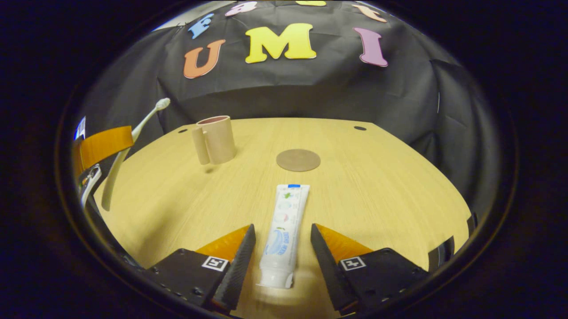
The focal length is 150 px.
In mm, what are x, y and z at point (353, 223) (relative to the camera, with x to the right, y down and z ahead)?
(87, 89, 154)

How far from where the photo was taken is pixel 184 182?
0.23m

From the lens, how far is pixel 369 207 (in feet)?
0.57

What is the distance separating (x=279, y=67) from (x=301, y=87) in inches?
6.56

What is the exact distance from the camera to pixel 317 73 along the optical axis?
1.721 ft

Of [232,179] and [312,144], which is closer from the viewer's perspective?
[232,179]

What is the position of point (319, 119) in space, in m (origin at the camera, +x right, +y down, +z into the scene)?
(0.156, -0.226, 0.615)

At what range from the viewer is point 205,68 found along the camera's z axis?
552 mm

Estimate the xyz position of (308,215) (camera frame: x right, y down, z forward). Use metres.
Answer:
(0.030, 0.078, 0.172)

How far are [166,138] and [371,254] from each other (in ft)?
2.59

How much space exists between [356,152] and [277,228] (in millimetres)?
286

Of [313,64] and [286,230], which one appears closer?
[286,230]

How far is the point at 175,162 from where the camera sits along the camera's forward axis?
291 millimetres

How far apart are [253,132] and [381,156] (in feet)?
1.31

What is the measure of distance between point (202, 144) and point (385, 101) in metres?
0.75

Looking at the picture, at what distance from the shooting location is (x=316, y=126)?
1.672 feet

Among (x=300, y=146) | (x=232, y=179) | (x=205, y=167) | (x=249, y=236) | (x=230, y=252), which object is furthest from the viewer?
(x=300, y=146)

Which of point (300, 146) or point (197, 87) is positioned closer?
point (300, 146)

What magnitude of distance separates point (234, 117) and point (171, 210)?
2.208 feet

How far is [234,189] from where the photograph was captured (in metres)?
0.22

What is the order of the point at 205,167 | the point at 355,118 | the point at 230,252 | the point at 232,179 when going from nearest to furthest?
1. the point at 230,252
2. the point at 232,179
3. the point at 205,167
4. the point at 355,118

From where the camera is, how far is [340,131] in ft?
1.54

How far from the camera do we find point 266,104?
2.169 feet
